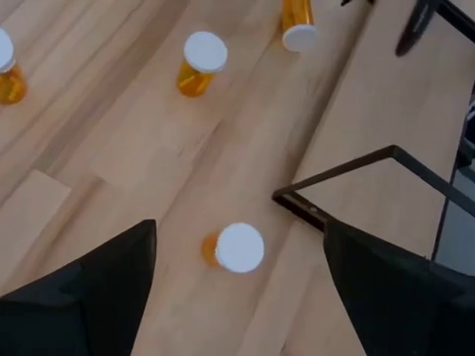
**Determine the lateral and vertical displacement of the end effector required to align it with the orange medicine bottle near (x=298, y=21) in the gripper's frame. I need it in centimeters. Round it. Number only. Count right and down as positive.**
[10, -11]

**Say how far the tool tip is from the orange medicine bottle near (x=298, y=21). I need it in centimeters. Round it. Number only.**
40

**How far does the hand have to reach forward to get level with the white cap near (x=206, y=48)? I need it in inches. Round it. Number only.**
10

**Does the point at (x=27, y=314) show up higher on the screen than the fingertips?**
no

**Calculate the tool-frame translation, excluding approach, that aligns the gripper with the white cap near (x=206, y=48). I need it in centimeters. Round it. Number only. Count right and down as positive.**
[-2, -7]

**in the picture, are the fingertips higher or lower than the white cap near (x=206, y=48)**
lower

